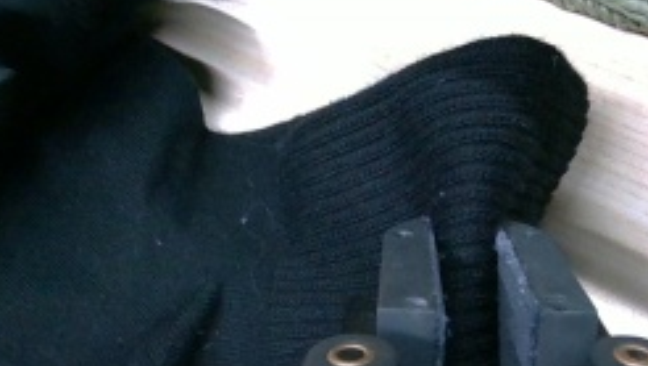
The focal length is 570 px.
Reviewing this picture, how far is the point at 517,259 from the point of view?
79 millimetres

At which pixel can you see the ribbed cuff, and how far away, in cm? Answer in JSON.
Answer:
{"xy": [467, 198], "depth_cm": 9.2}

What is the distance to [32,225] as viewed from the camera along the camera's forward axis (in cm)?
13.8

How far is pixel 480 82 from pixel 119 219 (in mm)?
86

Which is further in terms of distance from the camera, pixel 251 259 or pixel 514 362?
pixel 251 259

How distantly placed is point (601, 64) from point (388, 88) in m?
0.06

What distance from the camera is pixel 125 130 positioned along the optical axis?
15.2 cm

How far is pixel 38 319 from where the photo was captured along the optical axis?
124 mm

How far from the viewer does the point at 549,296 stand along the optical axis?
6.9cm

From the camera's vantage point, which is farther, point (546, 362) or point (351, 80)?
point (351, 80)

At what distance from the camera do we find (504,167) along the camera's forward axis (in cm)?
9.3

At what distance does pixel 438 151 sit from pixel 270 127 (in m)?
0.06

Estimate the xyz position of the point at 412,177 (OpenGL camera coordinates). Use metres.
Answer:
(0.016, 0.001, -0.101)

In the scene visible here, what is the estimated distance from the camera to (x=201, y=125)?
158 millimetres

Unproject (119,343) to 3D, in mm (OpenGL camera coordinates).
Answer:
(-40, -32, -118)

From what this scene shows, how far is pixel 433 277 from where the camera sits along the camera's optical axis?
0.253ft

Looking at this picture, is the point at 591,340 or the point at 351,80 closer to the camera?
the point at 591,340

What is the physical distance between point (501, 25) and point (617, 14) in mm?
28
